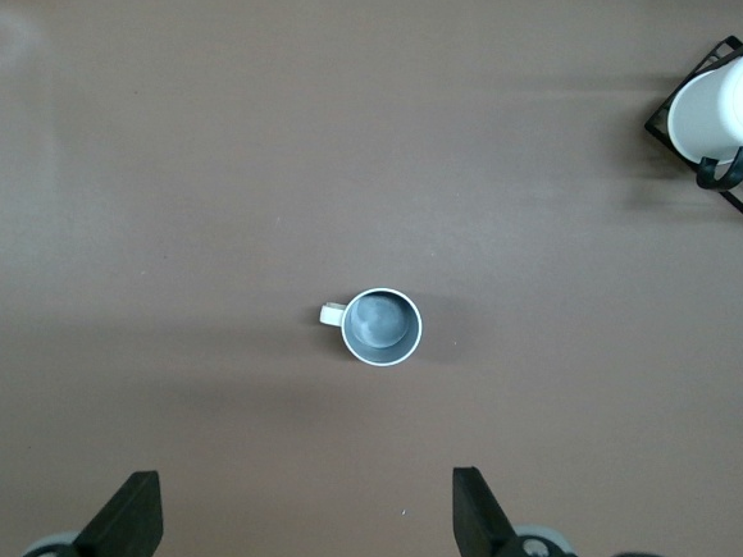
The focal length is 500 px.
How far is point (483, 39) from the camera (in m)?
0.58
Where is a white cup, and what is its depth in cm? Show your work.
Position in the image: (710, 109)
Edges: (707, 72), (707, 156)
Size in the image = 156 - 72 = 84 px
Actual size ~ 7.9 cm
Depth = focal length * actual size / size in the image = 500 * 7.9 / 84 = 47.0 cm
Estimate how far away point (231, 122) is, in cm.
61.1
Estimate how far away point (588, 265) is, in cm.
58.8
